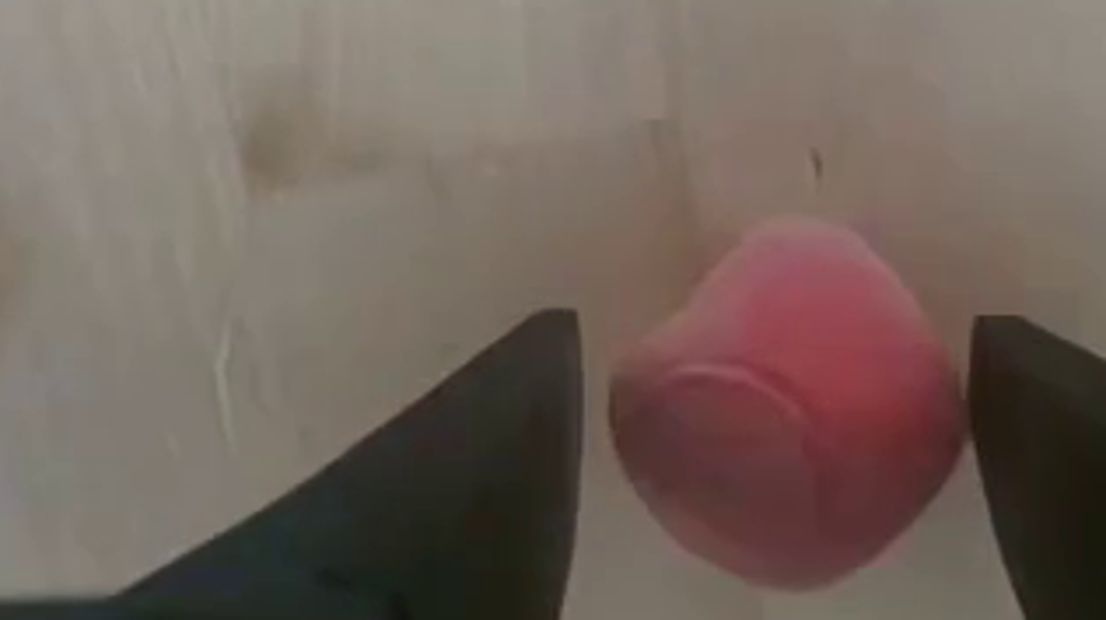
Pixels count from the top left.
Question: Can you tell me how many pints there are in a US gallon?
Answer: There are 8 pints in a US gallon.

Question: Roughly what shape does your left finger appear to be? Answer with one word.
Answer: Triangular

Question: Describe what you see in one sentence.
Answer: A rounded pink-red object sits between two dark gripper fingers on a pale, marked surface.

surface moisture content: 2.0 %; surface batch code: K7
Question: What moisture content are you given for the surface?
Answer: 2.0 %

Question: the pink berry @ (789, 404) how wide
Report lengths in cm.
Answer: Roughly 3.2 cm

Question: Say the depth of the pink berry @ (789, 404). Report lengths in cm.
Answer: Roughly 9.8 cm

